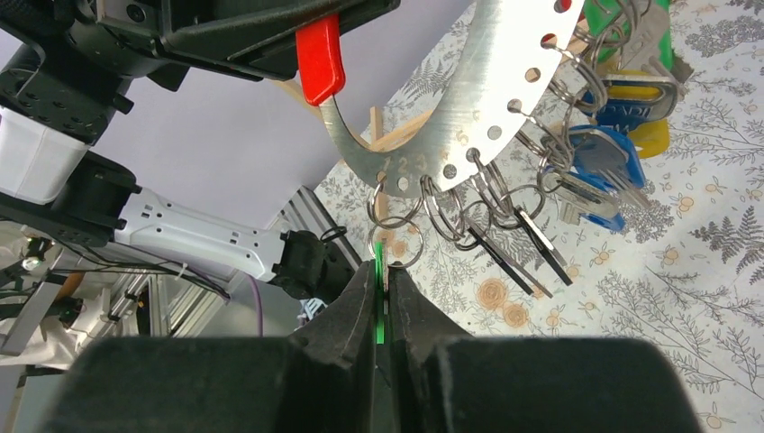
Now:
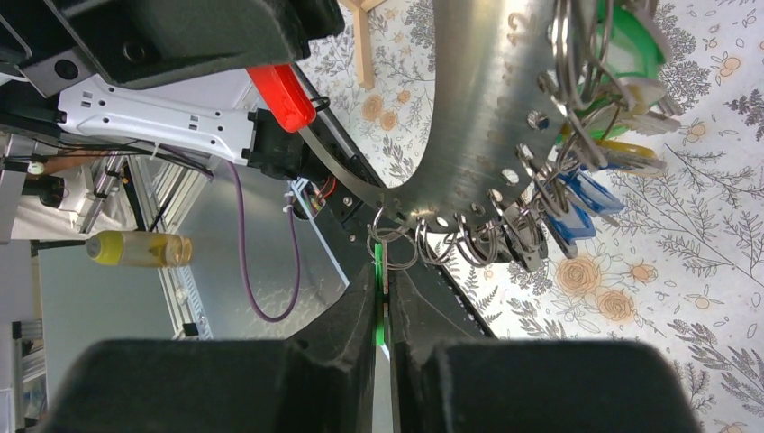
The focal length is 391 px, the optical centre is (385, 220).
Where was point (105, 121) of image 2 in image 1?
[158, 231]
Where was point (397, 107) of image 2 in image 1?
[408, 237]
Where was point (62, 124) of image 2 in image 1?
[119, 230]
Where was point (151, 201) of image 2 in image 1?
[163, 324]
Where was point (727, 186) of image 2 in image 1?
[708, 303]
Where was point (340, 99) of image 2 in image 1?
[356, 230]
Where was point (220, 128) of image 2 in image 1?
[256, 244]
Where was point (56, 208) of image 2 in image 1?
[68, 328]
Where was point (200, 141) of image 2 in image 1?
[237, 254]
